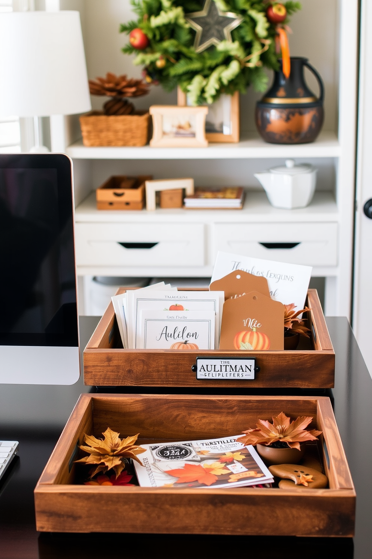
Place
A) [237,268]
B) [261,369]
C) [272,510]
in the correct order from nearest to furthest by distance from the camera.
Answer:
[272,510]
[261,369]
[237,268]

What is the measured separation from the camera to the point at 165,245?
2.27m

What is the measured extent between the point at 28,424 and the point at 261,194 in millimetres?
1803

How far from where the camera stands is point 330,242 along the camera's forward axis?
2221 mm

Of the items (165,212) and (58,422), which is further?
(165,212)

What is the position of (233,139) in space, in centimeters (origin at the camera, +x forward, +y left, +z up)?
(231, -18, 53)

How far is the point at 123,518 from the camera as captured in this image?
641 mm

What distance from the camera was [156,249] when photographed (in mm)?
2271

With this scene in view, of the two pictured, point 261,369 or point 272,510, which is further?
point 261,369

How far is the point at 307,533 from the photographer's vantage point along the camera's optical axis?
63 cm

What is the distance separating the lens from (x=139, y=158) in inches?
93.1

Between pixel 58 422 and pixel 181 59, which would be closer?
pixel 58 422

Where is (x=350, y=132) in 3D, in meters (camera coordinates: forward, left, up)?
(2.16, -0.58, 0.52)

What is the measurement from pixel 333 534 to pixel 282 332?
410 millimetres

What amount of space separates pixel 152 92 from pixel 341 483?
7.12ft

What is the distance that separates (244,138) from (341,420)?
1740mm

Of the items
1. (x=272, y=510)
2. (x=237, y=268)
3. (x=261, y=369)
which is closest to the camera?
(x=272, y=510)

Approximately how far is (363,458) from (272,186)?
1571 mm

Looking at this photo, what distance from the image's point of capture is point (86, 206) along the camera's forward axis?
2393mm

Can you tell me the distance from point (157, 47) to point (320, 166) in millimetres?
841

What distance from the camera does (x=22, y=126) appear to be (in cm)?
241

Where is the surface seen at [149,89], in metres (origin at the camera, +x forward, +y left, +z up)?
(2.35, 0.14, 0.73)

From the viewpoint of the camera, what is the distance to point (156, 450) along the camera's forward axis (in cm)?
80
